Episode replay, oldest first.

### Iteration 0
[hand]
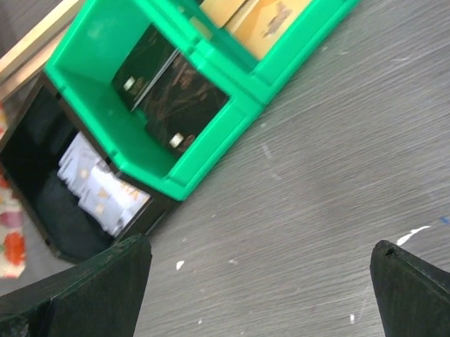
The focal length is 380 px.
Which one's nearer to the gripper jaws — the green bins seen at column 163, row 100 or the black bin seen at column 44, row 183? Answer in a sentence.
The green bins are nearer.

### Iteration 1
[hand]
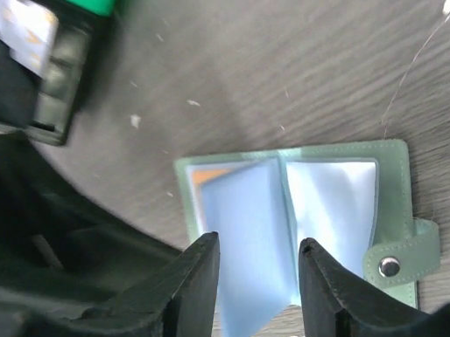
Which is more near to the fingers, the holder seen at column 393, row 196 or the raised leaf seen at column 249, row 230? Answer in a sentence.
I'd say the raised leaf.

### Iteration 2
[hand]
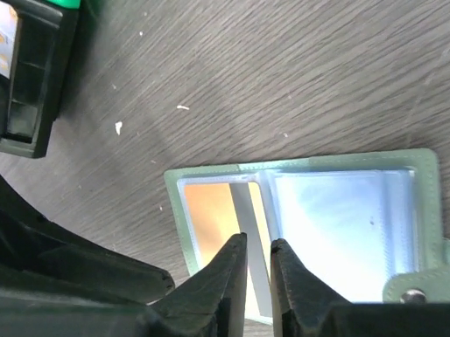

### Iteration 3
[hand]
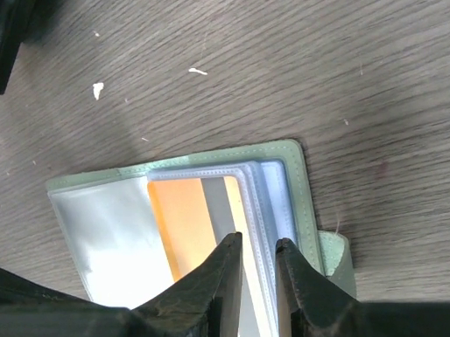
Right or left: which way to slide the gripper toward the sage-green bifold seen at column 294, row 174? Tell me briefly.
Right, as far as I can tell.

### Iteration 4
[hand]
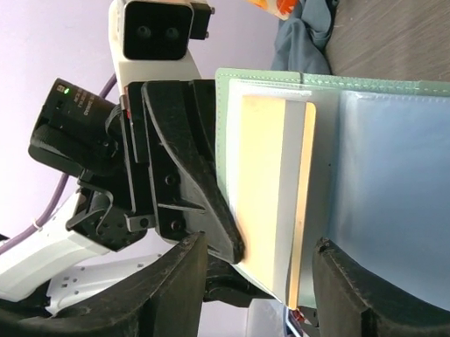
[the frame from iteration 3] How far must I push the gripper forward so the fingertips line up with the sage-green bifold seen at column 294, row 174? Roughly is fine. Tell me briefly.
29 mm from the fingertips.
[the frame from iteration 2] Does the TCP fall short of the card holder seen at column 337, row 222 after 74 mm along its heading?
No
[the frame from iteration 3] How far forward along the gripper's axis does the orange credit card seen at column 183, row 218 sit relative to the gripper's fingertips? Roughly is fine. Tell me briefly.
Approx. 28 mm.
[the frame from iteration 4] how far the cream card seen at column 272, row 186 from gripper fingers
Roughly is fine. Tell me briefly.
25 mm away.
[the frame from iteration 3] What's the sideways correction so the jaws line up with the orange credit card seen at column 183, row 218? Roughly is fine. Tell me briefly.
36 mm left.
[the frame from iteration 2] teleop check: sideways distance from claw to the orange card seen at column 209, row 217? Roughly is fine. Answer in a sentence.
It comes to 31 mm left.
